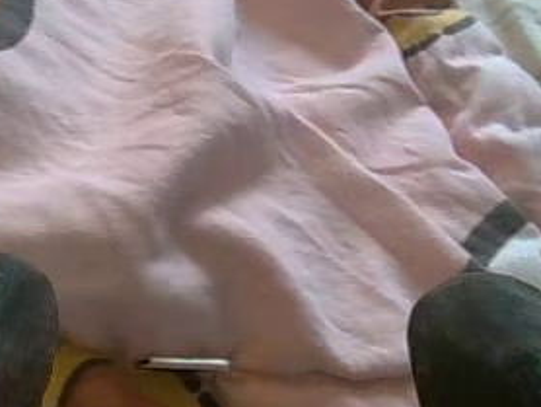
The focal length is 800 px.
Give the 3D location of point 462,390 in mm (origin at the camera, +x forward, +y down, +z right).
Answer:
(88, 21, 21)

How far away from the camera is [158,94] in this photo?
0.20 m

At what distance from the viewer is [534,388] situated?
72mm

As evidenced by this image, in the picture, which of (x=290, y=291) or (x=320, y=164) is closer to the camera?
(x=290, y=291)

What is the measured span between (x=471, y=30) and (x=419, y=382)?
21.5 centimetres

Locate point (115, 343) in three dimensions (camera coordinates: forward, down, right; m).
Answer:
(0.171, 0.031, -0.035)

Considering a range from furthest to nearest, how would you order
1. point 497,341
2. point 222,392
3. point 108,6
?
1. point 108,6
2. point 222,392
3. point 497,341

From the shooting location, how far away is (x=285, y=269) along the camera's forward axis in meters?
0.19

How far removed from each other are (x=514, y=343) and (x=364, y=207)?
0.14 metres

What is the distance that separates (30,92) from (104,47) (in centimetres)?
3.1

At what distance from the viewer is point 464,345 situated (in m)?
0.09

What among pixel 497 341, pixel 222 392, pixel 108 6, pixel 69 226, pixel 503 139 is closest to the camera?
pixel 497 341

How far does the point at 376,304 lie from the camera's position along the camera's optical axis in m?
0.20

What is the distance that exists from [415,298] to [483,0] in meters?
0.17

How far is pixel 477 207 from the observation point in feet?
0.77

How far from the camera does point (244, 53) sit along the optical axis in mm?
265

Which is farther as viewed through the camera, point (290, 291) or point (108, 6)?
point (108, 6)

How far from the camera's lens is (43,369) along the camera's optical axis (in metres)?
0.10

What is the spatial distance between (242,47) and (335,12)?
37 millimetres

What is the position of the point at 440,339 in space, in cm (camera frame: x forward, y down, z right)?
(9.4, 1.6, 2.0)

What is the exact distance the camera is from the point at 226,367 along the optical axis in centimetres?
17.9

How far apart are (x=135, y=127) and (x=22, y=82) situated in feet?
0.09

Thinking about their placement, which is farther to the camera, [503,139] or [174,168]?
[503,139]
